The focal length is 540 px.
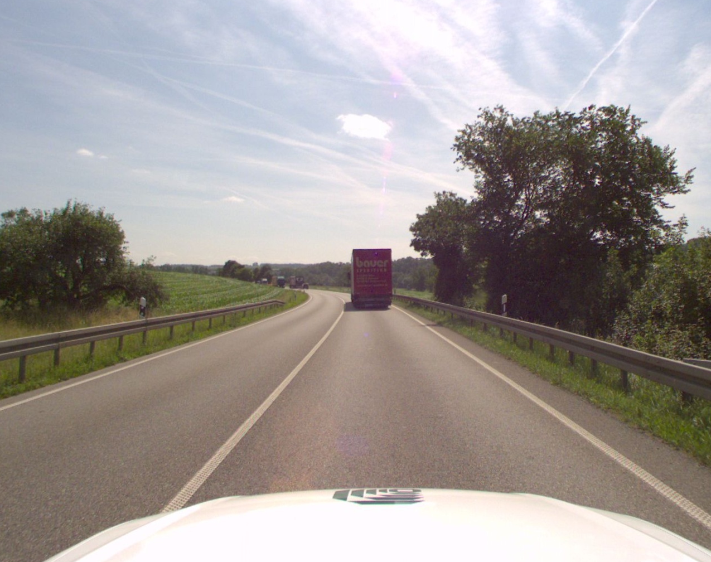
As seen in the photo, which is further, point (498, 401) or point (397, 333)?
point (397, 333)

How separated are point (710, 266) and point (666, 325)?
5.61 ft

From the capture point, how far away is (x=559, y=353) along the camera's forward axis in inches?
401

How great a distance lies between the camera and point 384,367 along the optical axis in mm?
10211

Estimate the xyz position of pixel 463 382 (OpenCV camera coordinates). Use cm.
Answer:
(171, 156, 841)

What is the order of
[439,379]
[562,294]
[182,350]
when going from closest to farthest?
[439,379], [182,350], [562,294]

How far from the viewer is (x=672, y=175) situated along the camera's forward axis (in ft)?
66.6

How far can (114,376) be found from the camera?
9734 millimetres

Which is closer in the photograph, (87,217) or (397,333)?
(397,333)

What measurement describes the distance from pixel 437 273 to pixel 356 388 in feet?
107

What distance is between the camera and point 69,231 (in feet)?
104

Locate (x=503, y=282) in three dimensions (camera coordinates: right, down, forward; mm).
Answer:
(6501, 61, 23476)

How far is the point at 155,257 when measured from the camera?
1448 inches

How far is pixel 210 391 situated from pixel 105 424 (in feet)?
6.56

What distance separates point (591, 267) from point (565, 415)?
15.4 m

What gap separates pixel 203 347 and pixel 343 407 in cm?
840

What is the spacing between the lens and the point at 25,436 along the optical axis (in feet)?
19.0

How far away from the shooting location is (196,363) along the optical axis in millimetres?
11172

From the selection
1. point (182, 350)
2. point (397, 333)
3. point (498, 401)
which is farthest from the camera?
point (397, 333)

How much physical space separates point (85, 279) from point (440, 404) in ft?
109

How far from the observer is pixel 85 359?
11.6 meters

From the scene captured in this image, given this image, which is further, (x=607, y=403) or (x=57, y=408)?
(x=57, y=408)

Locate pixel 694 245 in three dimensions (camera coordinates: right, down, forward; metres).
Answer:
(8.01, -0.83, 12.52)
